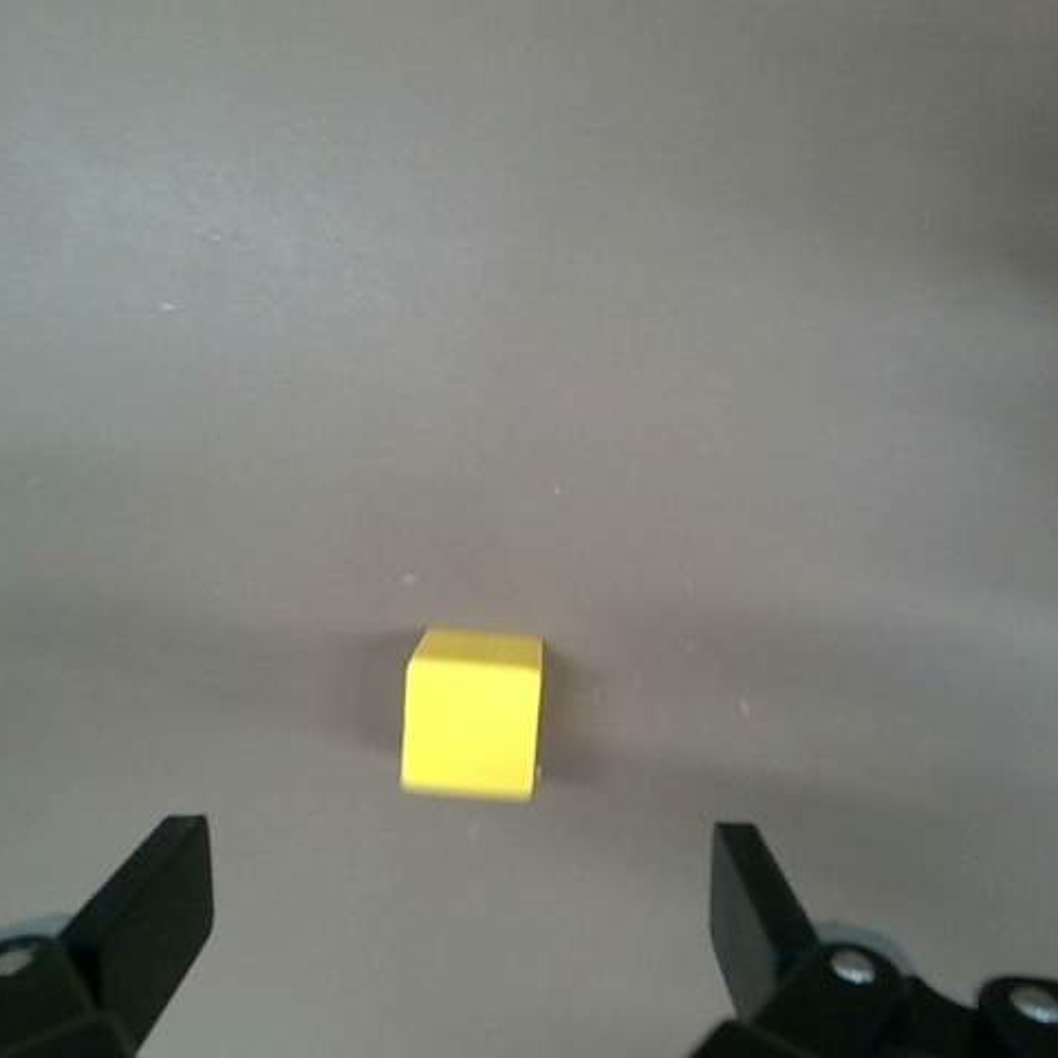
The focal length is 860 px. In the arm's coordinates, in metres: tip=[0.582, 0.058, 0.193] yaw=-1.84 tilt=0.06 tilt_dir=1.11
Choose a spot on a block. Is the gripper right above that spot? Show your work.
Block: at (472, 682)
Where the gripper would land: (525, 624)
Error right in the image ≈ -0.017 m
Error up in the image ≈ -0.010 m
Image right, in the arm's axes = (cos(yaw), sin(yaw)) = (cos(-1.84), sin(-1.84)) = (-0.266, -0.964)
Image up, in the arm's axes = (-sin(yaw), cos(yaw)) = (0.964, -0.266)
Move = error right · image right + error up · image up = -0.017 · (-0.266, -0.964) + (-0.010) · (0.964, -0.266) = (-0.005, 0.019) m
New position = tip + move = (0.582, 0.058) + (-0.005, 0.019) = (0.577, 0.077) m
Length of the move = √((-0.005)² + 0.019²) = 0.01965 m
Lined up (within 0.02 m)? 0.01965 < 0.02, so yes
